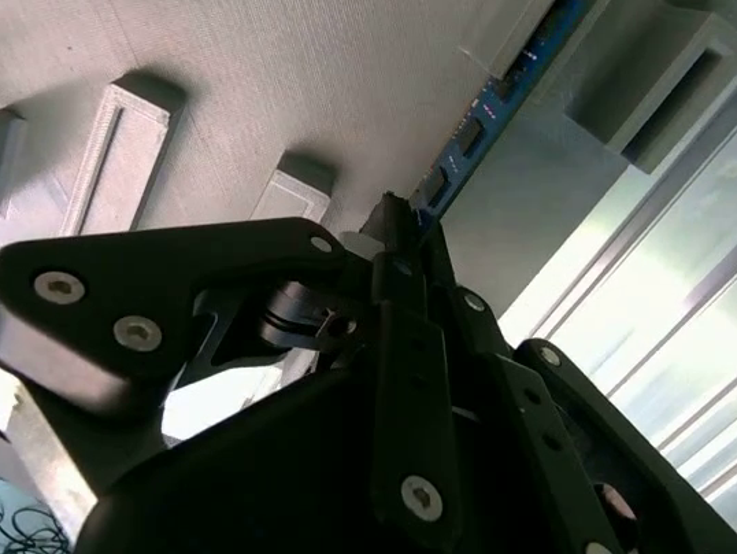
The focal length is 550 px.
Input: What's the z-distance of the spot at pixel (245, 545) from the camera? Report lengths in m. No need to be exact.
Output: 0.06 meters.
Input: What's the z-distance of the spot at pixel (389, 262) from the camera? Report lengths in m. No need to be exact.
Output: 0.12 meters.
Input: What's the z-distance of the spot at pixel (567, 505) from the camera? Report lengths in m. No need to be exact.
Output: 0.07 meters.
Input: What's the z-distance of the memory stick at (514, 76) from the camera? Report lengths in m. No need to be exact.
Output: 0.12 meters.
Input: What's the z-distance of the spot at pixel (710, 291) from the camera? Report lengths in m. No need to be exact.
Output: 0.19 meters.
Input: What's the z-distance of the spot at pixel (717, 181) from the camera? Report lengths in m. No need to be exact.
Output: 0.17 meters.
